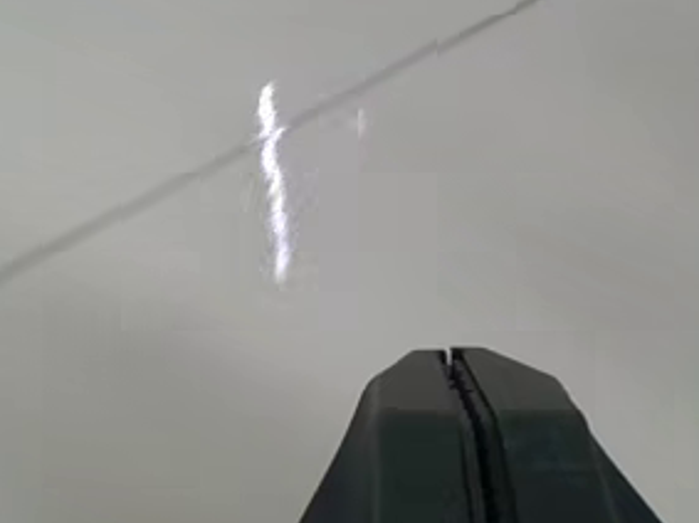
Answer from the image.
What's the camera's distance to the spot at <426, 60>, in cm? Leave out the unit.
28.8
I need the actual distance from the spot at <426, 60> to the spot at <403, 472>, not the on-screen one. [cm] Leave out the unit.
23.1
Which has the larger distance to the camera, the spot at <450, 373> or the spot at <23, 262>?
spot at <23, 262>
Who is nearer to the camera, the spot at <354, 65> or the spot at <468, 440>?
spot at <468, 440>
